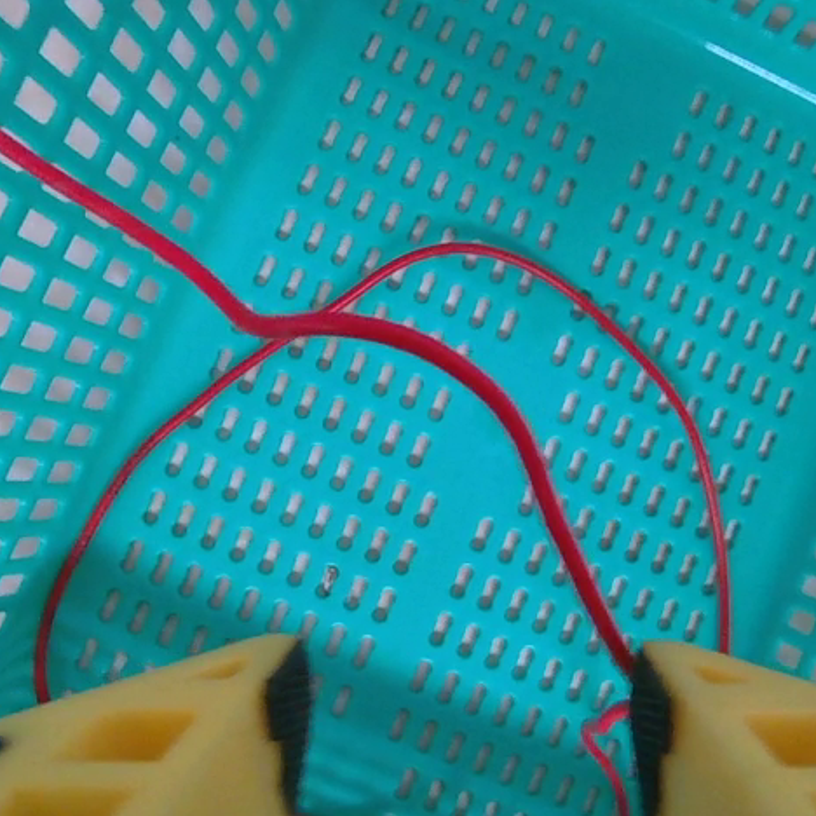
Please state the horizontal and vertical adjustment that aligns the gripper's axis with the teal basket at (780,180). right 9.9 cm, up 4.6 cm
